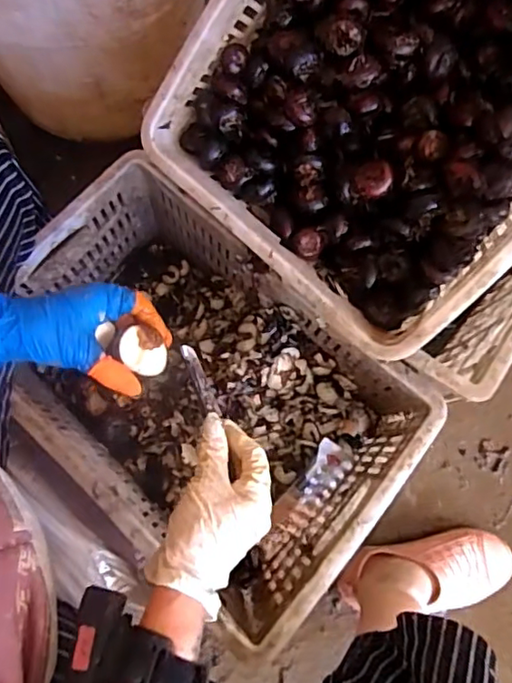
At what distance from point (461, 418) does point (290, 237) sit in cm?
47.3

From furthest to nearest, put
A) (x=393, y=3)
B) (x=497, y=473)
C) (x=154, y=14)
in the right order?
1. (x=497, y=473)
2. (x=154, y=14)
3. (x=393, y=3)

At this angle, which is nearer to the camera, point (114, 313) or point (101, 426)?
point (114, 313)

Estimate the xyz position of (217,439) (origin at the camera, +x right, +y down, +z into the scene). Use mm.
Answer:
(-34, 75, 476)

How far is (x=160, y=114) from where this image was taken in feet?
1.785

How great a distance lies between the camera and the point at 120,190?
0.675 metres

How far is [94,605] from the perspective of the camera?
43.2 cm

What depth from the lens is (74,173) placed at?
96.8 centimetres

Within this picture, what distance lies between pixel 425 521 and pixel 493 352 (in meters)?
0.348

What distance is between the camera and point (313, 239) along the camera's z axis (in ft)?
1.842

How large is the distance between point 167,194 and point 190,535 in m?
0.409

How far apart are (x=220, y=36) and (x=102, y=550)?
1.738 ft

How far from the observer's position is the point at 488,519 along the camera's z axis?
2.859ft

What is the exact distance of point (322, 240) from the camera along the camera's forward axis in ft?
1.848

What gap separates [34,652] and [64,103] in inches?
28.03

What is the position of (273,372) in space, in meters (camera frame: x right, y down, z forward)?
(0.018, 0.031, 0.699)

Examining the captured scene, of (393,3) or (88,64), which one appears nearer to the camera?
(393,3)

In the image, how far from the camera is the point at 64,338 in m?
0.427

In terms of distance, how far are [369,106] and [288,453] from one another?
451 mm

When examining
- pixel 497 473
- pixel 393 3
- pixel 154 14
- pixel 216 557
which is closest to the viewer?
pixel 216 557

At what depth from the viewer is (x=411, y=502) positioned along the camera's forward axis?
2.821ft

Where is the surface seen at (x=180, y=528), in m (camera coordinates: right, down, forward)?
(-0.057, 0.132, 0.435)

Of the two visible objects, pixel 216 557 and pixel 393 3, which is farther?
pixel 393 3
